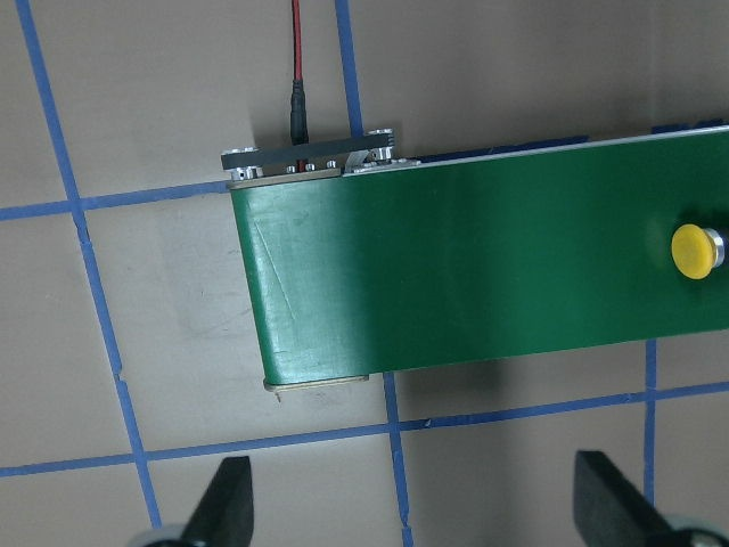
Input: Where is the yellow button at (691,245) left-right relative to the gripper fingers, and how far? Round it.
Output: right: 0.21 meters
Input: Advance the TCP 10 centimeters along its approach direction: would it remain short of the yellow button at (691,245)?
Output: yep
